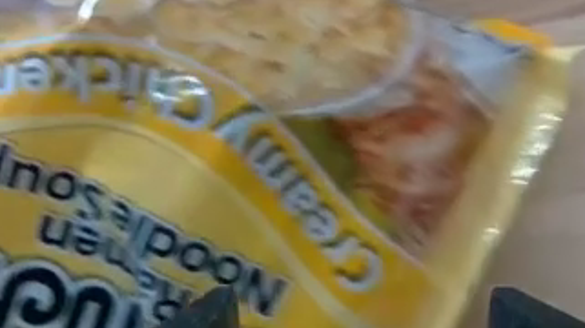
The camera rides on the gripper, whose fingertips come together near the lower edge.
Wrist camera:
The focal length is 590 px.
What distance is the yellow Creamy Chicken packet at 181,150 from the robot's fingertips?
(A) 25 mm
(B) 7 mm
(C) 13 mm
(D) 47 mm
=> D
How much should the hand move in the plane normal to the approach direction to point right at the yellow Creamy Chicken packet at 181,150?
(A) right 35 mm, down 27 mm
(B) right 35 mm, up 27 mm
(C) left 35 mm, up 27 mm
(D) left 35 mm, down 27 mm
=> C
